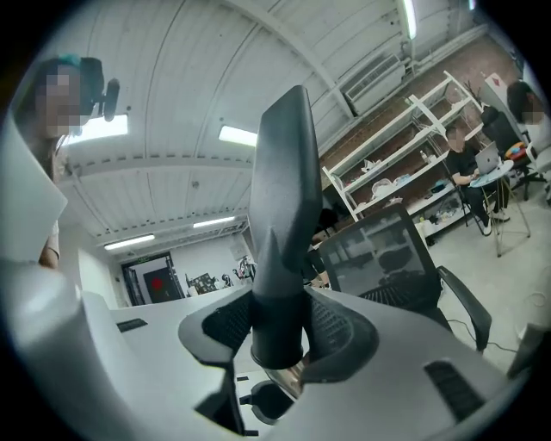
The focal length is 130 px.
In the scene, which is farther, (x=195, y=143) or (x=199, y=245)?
(x=199, y=245)

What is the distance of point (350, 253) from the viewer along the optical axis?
0.612 meters

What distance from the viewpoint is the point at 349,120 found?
96.02 inches

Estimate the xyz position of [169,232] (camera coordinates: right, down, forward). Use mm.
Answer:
(-3563, 282, 3475)

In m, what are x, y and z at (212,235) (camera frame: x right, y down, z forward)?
(-2.681, 0.487, 4.854)

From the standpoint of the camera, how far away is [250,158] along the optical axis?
8.347ft

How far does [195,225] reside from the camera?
319.0cm

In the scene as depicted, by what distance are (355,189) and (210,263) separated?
537.3cm

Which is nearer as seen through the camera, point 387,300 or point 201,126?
point 387,300

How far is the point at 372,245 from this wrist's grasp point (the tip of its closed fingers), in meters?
0.635

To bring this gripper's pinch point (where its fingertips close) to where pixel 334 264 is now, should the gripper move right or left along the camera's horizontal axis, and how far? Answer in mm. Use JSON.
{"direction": "right", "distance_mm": 300}

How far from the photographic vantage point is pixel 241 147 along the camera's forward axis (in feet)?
7.059

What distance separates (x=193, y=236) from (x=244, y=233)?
7.034 feet

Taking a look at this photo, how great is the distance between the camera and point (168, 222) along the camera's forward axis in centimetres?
291.9

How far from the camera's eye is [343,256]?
0.632 metres

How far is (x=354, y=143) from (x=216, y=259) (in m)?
5.835

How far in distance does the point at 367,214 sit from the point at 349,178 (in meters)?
0.865

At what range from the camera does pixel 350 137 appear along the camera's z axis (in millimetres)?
2385

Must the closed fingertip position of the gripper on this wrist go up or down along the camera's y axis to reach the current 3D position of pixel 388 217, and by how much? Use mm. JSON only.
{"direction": "up", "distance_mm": 81}

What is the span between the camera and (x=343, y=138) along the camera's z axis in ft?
8.190

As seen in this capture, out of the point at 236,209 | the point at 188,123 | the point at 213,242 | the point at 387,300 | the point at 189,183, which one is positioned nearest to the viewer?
the point at 387,300

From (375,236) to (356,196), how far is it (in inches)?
95.73

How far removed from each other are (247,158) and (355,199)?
2448 millimetres

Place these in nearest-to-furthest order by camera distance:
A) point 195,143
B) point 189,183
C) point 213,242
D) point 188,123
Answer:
point 188,123
point 195,143
point 189,183
point 213,242

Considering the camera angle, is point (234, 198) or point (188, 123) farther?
point (234, 198)

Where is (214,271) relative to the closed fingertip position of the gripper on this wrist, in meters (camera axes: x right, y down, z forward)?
(-2.515, 1.836, 4.512)

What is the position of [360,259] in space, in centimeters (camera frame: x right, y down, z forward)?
(40.0, 18.0, 57.4)
